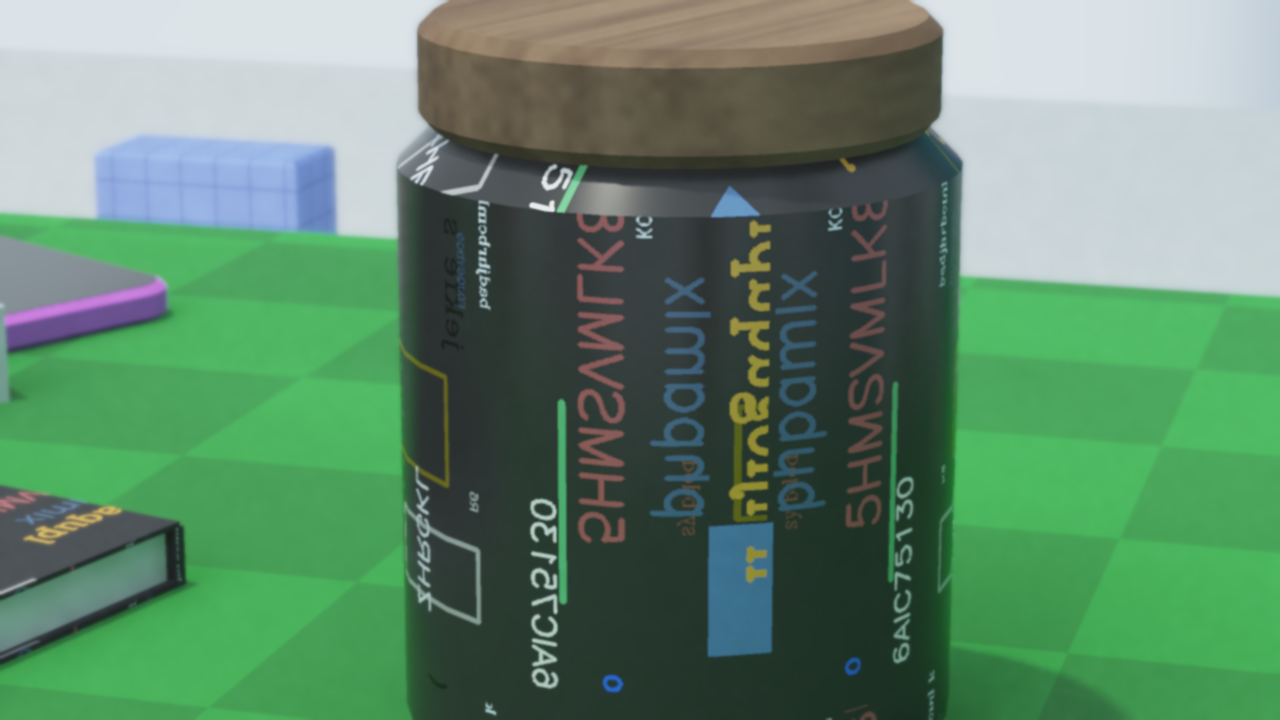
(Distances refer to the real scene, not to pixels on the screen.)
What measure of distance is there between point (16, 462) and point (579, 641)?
20.2 cm

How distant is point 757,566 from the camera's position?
0.382 m

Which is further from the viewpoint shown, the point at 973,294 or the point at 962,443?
the point at 973,294

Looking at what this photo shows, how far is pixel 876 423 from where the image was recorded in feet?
1.266

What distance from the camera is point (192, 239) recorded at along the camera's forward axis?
74.1 cm

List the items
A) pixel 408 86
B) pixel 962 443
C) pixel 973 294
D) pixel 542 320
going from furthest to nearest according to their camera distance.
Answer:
pixel 408 86 > pixel 973 294 > pixel 962 443 > pixel 542 320

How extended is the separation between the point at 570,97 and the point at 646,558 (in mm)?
59

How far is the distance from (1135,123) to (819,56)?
4530 millimetres

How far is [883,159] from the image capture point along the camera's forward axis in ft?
1.259

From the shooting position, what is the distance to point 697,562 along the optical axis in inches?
14.99

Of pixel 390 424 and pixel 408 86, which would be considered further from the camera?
pixel 408 86

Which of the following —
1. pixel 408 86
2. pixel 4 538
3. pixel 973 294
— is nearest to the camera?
pixel 4 538

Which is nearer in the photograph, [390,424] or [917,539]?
[917,539]

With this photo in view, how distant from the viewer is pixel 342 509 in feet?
1.734

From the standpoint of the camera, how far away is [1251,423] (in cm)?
58.2

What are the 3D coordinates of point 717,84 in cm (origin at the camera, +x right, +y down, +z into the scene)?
(1.0, -3.4, 36.8)

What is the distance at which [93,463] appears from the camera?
55.6cm

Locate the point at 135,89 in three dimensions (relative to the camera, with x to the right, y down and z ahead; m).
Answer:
(-0.864, -0.463, 5.136)

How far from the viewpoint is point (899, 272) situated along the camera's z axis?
0.383 meters

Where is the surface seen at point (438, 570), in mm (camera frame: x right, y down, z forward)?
(-27, 28, 400)

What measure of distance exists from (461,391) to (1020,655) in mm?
114

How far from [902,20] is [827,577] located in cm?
7.3

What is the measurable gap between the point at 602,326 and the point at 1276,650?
0.142 meters
